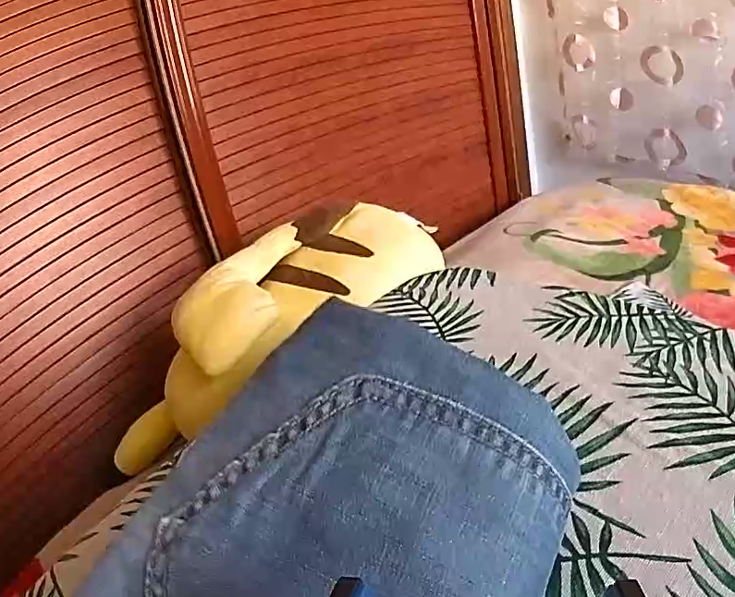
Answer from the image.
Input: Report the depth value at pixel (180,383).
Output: 65.6 cm
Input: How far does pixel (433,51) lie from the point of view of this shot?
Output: 103.1 cm
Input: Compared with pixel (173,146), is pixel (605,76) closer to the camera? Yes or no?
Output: no
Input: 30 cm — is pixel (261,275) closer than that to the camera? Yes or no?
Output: no
